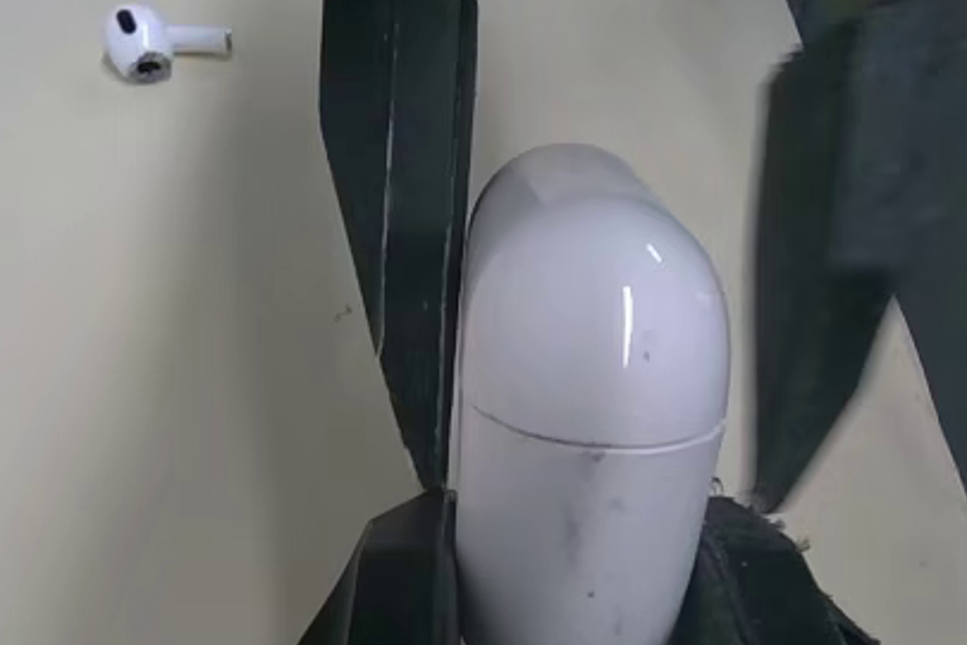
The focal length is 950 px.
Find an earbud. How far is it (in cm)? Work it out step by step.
Pixel: (142, 44)
Endpoints: (106, 44), (230, 44)
Apparent size = 230 − 106 = 124 px
Physical size ≈ 2.8 cm
Distance = focal length × physical size / apparent size = 950 × 2.8 / 124 = 21.5 cm
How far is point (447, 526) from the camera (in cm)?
8.0
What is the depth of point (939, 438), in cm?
19.9
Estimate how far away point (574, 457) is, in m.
0.068
